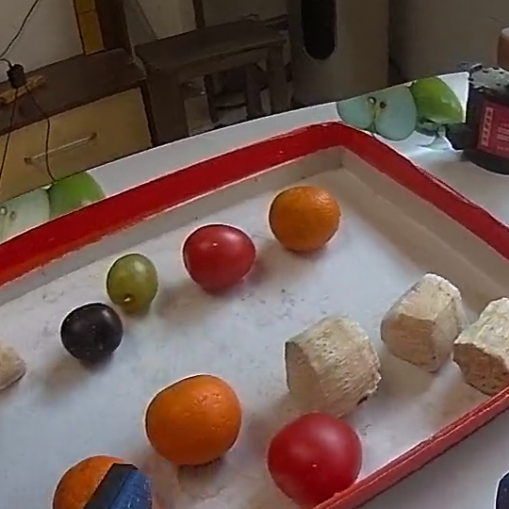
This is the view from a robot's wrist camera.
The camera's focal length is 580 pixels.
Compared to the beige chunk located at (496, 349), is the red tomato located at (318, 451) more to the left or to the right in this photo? Left.
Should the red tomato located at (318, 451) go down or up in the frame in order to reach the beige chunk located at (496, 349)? Up.
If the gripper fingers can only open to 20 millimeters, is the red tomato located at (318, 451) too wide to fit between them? Yes.
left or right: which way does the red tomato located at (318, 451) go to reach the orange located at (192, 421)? Left.
